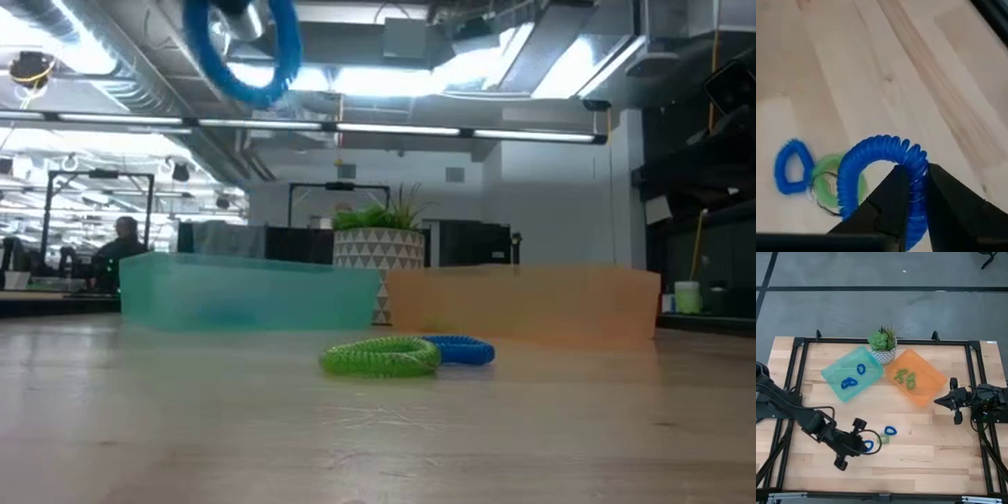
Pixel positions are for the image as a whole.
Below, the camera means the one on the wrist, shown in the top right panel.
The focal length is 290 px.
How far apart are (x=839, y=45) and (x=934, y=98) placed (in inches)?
5.20

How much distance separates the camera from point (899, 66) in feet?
1.021

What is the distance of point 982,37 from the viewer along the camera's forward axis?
308 millimetres

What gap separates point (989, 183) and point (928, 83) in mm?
116

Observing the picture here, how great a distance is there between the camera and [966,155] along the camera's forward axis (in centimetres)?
26.0

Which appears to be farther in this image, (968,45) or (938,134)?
(968,45)

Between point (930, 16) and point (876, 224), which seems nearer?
point (876, 224)

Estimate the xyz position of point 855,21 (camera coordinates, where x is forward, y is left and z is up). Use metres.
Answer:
(0.349, 0.032, 0.127)

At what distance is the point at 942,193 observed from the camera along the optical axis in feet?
0.257

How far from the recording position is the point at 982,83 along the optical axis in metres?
0.286

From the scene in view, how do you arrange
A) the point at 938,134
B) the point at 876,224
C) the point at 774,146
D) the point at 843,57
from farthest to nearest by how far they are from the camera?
the point at 843,57
the point at 774,146
the point at 938,134
the point at 876,224

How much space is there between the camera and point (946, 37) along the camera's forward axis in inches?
12.44

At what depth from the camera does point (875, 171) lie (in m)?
0.268

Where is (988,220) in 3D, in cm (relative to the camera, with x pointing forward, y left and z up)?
(6.3, -2.4, -2.1)

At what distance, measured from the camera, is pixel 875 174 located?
267mm

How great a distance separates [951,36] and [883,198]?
0.916ft

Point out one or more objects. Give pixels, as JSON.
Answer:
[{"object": "blue spring keychain", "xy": [878, 172]}]

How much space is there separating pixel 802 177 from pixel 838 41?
16.5 cm
